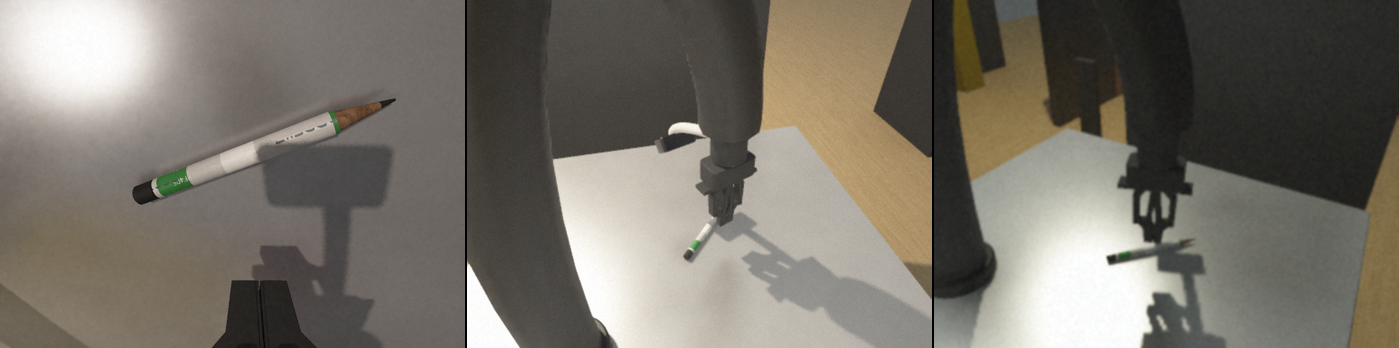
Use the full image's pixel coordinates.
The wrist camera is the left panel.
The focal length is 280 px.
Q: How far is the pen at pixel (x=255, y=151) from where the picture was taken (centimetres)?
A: ~12.9 centimetres.
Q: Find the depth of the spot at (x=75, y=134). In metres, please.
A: ~0.138 metres.
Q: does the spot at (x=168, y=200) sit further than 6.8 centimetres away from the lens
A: Yes.
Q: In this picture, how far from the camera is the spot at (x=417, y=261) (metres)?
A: ~0.184 metres.
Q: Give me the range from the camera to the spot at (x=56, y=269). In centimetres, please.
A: ~20.5 centimetres.
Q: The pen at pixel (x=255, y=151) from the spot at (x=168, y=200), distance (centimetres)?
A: ~6.2 centimetres.
